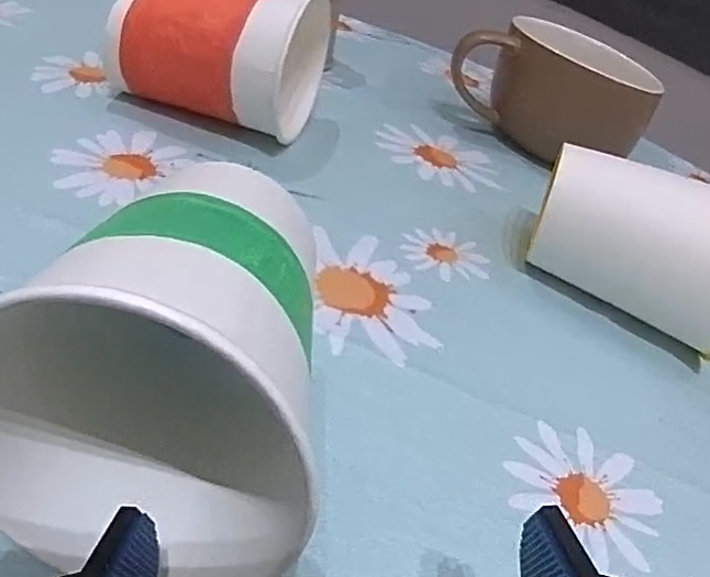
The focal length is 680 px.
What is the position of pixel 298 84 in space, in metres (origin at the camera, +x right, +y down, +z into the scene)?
(-0.026, -0.096, 0.307)

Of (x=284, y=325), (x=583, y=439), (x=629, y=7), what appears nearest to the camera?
(x=284, y=325)

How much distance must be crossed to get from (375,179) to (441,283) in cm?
7.2

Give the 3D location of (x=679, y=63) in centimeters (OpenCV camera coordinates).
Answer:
(48.9, -34.8, 90.0)

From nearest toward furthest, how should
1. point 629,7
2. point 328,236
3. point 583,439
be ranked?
1. point 583,439
2. point 328,236
3. point 629,7

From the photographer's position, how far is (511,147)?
38.5 cm

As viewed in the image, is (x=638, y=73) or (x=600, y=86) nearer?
(x=600, y=86)

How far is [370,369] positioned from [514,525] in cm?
6.4

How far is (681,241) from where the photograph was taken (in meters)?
0.236

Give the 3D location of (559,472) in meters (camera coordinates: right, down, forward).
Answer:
(0.062, 0.054, 0.193)

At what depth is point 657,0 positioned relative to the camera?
0.862 meters

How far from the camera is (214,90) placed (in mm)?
274

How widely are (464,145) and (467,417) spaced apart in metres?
0.205

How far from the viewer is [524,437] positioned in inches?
7.87

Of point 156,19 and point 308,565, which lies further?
point 156,19

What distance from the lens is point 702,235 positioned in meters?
0.233

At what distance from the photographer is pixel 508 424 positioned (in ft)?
0.664

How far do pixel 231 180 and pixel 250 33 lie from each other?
12.8 centimetres

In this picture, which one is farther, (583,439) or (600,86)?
(600,86)

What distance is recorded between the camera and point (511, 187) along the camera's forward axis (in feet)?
1.117

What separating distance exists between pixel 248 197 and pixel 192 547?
79 mm

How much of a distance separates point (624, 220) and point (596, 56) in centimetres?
20.4

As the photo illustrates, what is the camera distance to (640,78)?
380 mm
